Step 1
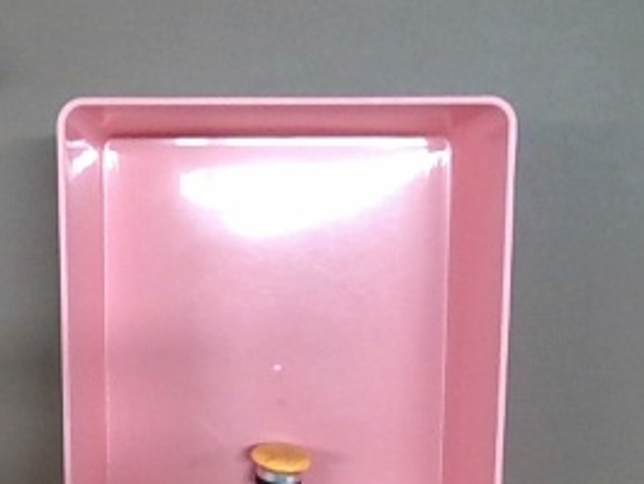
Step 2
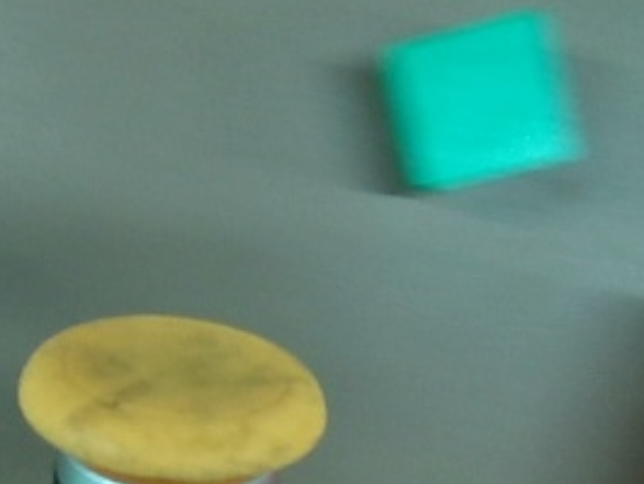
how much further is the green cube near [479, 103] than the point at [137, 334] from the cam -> Around 17.3 centimetres
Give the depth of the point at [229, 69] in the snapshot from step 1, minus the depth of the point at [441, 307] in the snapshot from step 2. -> 22.9 centimetres
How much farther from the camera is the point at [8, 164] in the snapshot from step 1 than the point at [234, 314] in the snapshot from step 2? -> 22.0 centimetres
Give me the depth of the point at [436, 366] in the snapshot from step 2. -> Around 36.5 centimetres
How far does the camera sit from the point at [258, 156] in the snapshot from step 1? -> Around 59.8 centimetres
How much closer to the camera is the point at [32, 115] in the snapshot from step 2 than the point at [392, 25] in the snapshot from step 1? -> 24.2 centimetres
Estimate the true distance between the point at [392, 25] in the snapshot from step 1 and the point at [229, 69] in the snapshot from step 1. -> Around 10.3 centimetres
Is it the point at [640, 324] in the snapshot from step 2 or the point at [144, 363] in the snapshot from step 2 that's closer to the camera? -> The point at [144, 363] in the snapshot from step 2
